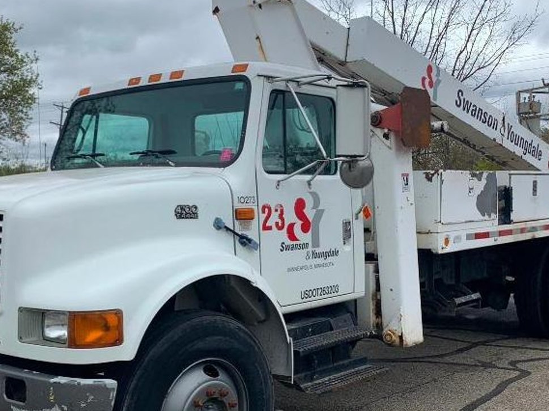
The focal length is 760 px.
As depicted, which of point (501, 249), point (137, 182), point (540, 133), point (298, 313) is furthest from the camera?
point (540, 133)

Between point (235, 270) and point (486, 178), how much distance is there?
3.15 meters

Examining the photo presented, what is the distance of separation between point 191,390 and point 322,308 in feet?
4.75

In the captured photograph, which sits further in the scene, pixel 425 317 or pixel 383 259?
pixel 425 317

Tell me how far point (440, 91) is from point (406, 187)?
148cm

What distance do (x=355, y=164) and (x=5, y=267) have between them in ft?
6.75

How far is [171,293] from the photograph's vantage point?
11.4 feet

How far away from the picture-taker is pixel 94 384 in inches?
126

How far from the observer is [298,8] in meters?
5.43

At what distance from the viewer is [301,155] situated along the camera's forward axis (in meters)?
4.63

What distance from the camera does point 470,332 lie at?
8.43 m

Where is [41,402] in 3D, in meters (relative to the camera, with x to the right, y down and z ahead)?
(-0.99, 0.84, 3.20)

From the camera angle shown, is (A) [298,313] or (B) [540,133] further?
(B) [540,133]

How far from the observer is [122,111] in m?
4.82

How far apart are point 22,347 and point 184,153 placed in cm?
156

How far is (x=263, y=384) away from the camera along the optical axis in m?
3.96

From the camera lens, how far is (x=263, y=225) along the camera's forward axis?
430 centimetres

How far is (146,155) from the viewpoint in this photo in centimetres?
451

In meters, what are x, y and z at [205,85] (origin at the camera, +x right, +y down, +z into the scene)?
(-0.41, -0.71, 4.55)

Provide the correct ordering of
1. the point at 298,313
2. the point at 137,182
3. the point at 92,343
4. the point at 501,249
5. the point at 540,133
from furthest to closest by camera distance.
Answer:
the point at 540,133 → the point at 501,249 → the point at 298,313 → the point at 137,182 → the point at 92,343

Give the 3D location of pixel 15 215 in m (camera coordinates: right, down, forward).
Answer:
(-1.17, 0.04, 3.42)

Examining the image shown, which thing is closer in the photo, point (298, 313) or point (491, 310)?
point (298, 313)

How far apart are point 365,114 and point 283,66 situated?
64 centimetres
